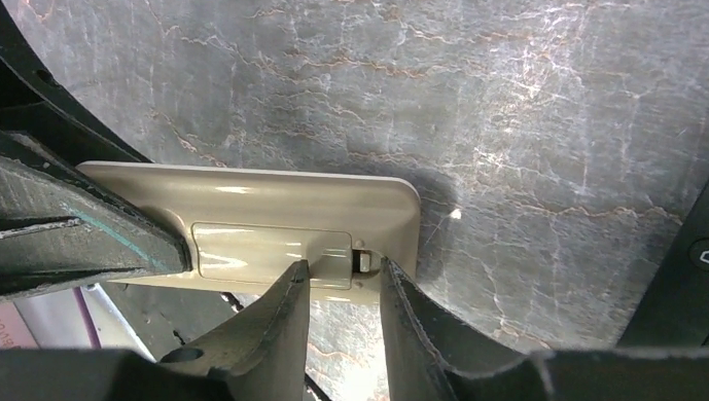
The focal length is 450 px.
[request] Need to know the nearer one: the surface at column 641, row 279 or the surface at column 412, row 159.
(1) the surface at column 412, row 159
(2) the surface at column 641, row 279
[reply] 2
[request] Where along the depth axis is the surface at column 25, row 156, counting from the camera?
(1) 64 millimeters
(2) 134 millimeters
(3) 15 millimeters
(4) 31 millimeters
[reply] 2
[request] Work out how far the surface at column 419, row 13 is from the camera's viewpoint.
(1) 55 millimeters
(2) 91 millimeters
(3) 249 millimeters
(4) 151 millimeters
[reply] 4
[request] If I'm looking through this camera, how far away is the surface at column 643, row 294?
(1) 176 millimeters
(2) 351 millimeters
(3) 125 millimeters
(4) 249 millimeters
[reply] 3
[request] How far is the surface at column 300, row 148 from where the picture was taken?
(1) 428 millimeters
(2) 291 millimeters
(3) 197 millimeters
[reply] 3
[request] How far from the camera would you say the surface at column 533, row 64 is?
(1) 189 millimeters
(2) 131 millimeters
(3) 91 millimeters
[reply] 2
